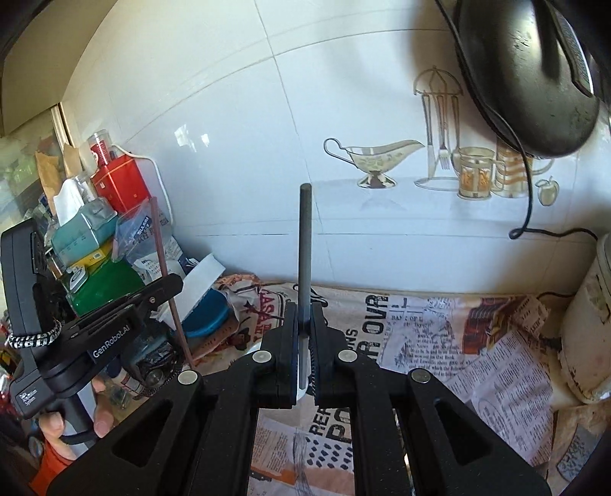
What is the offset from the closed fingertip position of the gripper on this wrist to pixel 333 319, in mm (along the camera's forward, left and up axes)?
(328, -69, -100)

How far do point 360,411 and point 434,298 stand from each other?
380 mm

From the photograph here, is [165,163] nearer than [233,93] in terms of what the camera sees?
No

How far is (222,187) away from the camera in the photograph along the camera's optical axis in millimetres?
411

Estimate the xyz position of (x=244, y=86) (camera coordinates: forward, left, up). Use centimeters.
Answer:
(27.2, 7.8, 23.8)

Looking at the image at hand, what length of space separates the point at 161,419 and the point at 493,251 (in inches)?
16.95

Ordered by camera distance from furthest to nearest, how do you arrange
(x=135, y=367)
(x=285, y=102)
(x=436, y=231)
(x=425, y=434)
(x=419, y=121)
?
1. (x=135, y=367)
2. (x=436, y=231)
3. (x=285, y=102)
4. (x=419, y=121)
5. (x=425, y=434)

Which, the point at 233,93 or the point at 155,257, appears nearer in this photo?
the point at 233,93

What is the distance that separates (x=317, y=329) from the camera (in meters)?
0.10

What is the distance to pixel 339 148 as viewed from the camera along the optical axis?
29.4cm

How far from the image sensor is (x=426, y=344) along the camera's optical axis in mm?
352

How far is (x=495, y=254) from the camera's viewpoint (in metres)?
0.28

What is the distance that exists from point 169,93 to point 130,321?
1.319ft

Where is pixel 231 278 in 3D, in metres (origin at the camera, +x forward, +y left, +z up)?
(0.482, 0.141, -0.055)

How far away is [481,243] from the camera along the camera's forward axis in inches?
11.35

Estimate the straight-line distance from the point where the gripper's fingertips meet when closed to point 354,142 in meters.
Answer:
0.25

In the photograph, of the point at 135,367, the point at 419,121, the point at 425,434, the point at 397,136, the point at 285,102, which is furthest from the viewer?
the point at 135,367

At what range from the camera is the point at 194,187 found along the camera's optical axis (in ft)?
1.43

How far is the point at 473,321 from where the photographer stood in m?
0.35

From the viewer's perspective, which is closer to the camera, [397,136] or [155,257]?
[397,136]

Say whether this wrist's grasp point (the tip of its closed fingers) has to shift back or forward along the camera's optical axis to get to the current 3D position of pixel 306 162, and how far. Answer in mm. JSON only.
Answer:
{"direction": "forward", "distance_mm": 196}

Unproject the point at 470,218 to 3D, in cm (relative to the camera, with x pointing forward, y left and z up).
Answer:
(27.6, -25.0, 4.9)

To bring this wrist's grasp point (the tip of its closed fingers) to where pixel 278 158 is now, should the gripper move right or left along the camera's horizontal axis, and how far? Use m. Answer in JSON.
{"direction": "left", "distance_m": 0.032}

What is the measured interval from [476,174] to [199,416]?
14.03 inches

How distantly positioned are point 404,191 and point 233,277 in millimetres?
369

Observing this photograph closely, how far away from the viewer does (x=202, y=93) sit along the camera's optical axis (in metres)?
0.29

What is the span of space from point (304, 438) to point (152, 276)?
0.40 meters
